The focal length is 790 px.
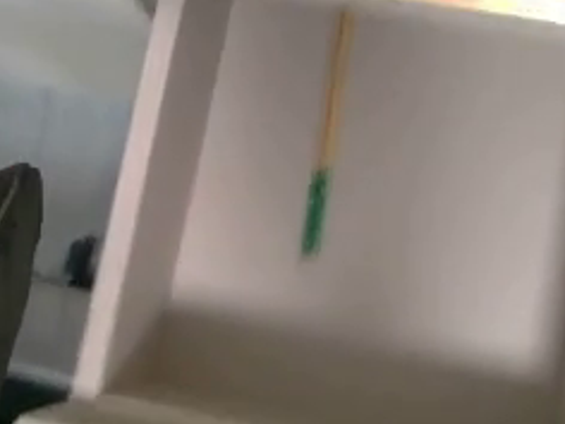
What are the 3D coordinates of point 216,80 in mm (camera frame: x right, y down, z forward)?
(-55, -110, 658)

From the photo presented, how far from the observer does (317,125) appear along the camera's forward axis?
66.0 centimetres

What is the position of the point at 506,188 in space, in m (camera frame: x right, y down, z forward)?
(0.184, -0.019, 0.639)

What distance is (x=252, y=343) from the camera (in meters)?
0.646

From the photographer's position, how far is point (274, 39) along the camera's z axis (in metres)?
0.665

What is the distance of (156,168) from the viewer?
1.821ft

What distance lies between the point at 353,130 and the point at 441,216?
0.103m

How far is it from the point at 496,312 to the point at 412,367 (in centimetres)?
8.2

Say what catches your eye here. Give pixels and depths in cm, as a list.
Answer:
- green-tipped chopstick (326,144): 65.5 cm

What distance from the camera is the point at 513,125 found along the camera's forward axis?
64.0 cm

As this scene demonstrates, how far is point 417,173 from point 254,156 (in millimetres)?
137

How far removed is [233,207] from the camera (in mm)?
659

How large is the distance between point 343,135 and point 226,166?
102 millimetres

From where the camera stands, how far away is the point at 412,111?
651mm

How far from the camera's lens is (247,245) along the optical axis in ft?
2.158
